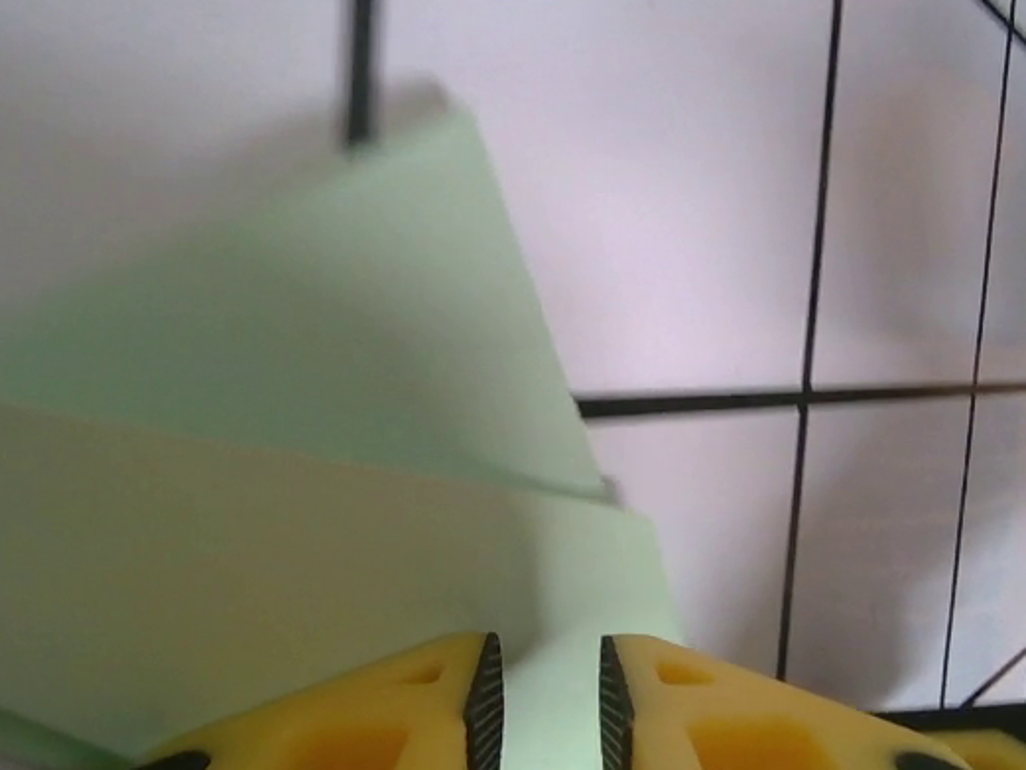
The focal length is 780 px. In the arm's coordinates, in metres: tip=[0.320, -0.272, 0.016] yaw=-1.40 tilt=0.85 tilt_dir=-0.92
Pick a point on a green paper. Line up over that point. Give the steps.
Green paper: pixel (123, 585)
Spot straight below the gripper: (498, 645)
Error right in the picture ≈ -0.044 m
Error up in the picture ≈ 0.019 m
Picture right, in the arm's axes = (cos(yaw), sin(yaw)) = (cos(-1.40), sin(-1.40)) = (0.170, -0.985)
Picture up, in the arm's axes = (-sin(yaw), cos(yaw)) = (0.985, 0.170)
Move = error right · picture right + error up · picture up = -0.044 · (0.170, -0.985) + 0.019 · (0.985, 0.170) = (0.011, 0.047) m
Goal = tip + move = (0.320, -0.272) + (0.011, 0.047) = (0.331, -0.225) m
Length of the move = √(0.011² + 0.047²) = 0.048 m
Already lined up (within 0.02 m)? 0.048 ≥ 0.02, so no
